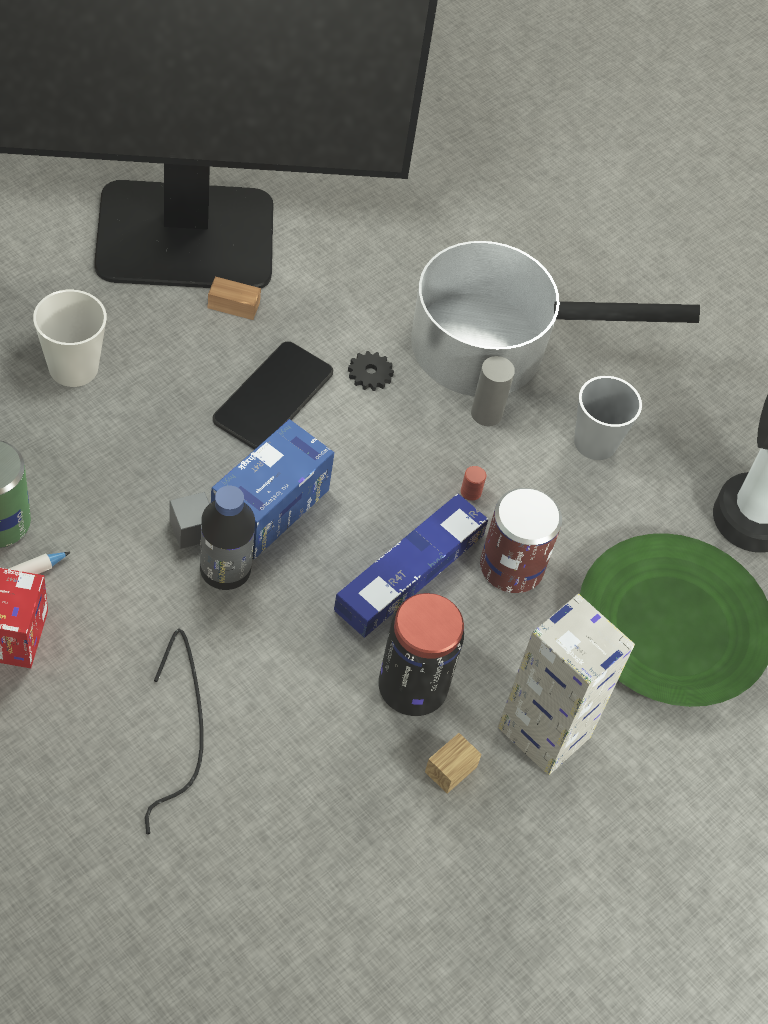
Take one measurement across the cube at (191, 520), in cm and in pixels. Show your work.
Physical span ≈ 5.5 cm
Endpoints: (185, 496), (198, 543)
Span in pixels = √((198 - 185)² + (543 - 496)²) = 49 px
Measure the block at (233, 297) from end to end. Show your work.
Physical span ≈ 6.1 cm
Endpoints: (209, 291), (258, 304)
Span in pixels = √((258 - 209)² + (304 - 291)²) = 51 px
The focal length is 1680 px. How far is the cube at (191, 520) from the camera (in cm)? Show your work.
Depth = focal length · physical span / span in pixels = 1680 · 5.5 / 49 = 188.6 cm
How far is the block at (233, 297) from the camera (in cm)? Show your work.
Depth = focal length · physical span / span in pixels = 1680 · 6.1 / 51 = 200.9 cm
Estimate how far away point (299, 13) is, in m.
1.838
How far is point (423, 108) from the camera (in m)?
2.312
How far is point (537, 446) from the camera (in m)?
2.010
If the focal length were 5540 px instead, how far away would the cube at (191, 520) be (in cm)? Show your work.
Depth = focal length · physical span / span in pixels = 5540 · 5.5 / 49 = 621.8 cm
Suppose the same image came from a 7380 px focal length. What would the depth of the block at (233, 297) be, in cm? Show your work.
Depth = focal length · physical span / span in pixels = 7380 · 6.1 / 51 = 882.7 cm
